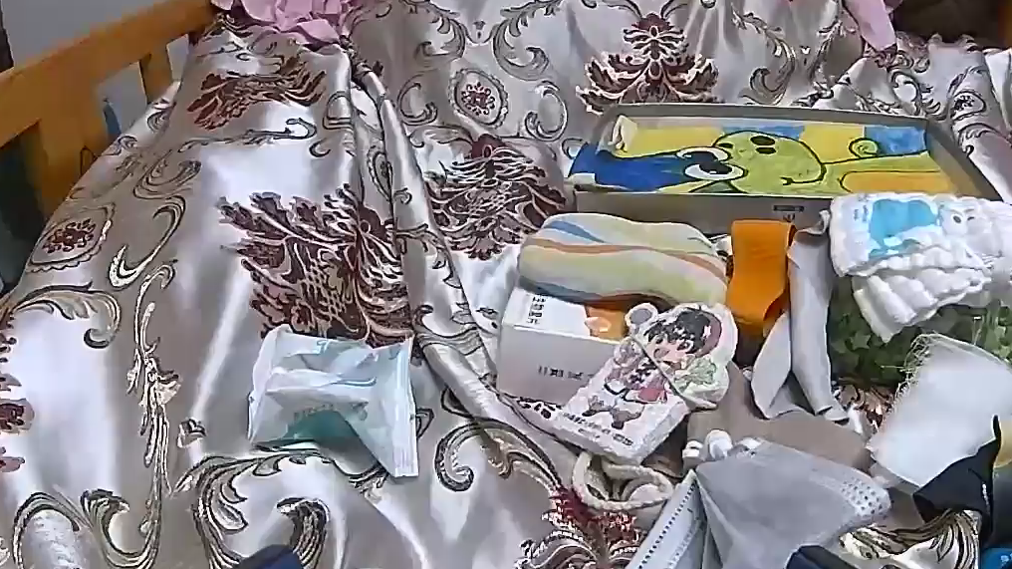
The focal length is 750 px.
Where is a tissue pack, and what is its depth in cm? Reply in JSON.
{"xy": [328, 396], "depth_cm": 32.1}
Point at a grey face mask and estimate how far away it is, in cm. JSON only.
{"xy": [726, 565], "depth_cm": 19.7}
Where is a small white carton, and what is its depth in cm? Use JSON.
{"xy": [547, 346], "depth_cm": 38.5}
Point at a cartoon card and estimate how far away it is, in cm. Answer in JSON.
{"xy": [656, 376], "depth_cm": 33.8}
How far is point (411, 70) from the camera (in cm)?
75.8
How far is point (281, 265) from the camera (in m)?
0.400
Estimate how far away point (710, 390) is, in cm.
32.2
